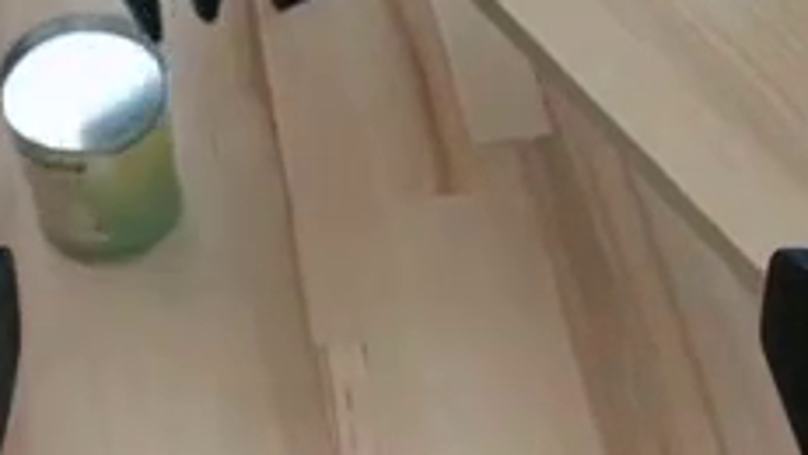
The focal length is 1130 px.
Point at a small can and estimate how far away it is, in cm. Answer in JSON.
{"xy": [82, 68], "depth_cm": 45.6}
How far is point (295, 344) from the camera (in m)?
0.494
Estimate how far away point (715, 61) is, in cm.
40.8
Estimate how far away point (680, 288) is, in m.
0.515
